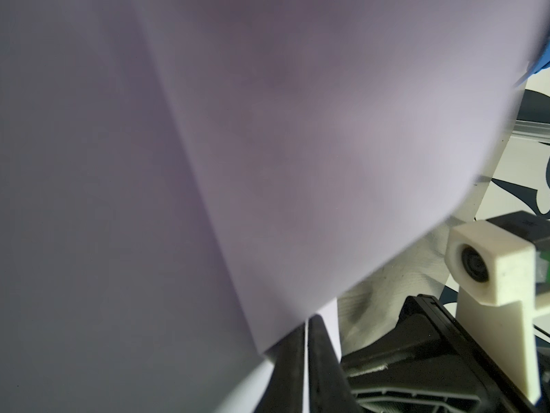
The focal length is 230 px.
the spot at pixel column 496, row 397 depth value:
4.3in
range to the spot at pixel column 429, row 382:
4.5in
sensor-to-spot at pixel column 530, row 103 distance:
19.1in
the spot at pixel column 405, row 266 to the spot at pixel column 429, row 382 dist:
3.9in
range the spot at pixel column 530, row 103 to the spot at pixel column 496, row 397:
28.5in
viewer distance to the spot at pixel column 536, row 194:
20.7in
